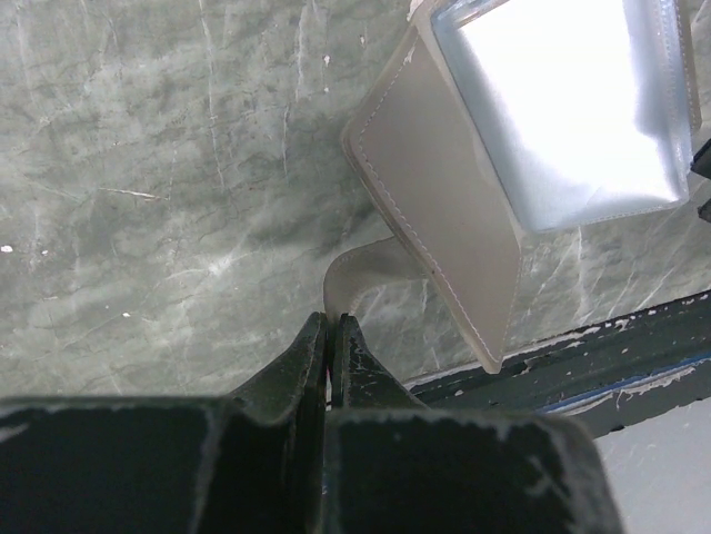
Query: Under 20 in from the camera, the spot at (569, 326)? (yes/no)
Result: yes
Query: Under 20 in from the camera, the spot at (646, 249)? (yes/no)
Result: yes
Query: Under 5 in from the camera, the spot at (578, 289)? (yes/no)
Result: no
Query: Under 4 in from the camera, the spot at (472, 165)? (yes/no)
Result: no
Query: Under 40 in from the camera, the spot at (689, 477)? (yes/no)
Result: yes
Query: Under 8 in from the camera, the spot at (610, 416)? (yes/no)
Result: no
